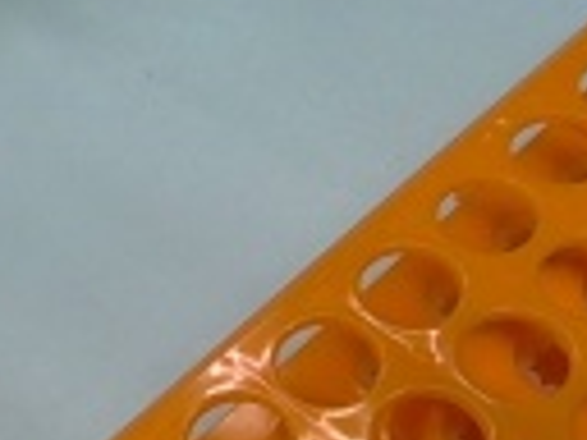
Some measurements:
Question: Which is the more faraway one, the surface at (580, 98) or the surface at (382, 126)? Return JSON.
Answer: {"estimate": "surface at (382, 126)"}

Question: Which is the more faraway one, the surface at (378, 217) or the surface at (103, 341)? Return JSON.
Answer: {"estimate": "surface at (103, 341)"}

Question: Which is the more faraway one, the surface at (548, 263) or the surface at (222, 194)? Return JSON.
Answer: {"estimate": "surface at (222, 194)"}

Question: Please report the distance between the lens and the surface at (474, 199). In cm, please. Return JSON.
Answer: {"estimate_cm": 21.2}

